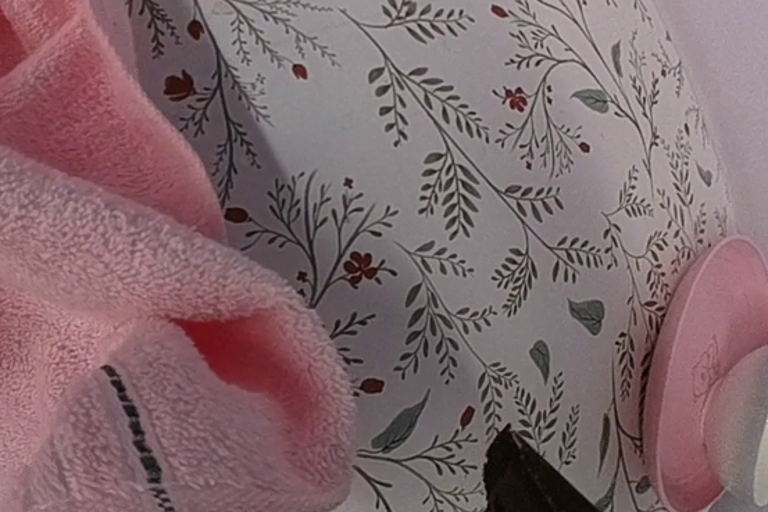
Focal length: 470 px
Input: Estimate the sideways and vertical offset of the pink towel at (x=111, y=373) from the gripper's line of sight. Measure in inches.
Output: 1.7 inches to the left and 1.2 inches up
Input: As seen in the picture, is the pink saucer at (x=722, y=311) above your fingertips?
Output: Yes
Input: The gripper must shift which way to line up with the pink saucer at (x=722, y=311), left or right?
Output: Right
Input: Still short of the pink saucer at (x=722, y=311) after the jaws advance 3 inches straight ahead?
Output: Yes
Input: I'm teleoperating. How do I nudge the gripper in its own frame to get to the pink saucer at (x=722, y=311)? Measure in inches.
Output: 10.8 inches to the right, 3.5 inches down and 5.8 inches forward
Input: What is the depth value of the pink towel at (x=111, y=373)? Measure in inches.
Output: 2.9 inches
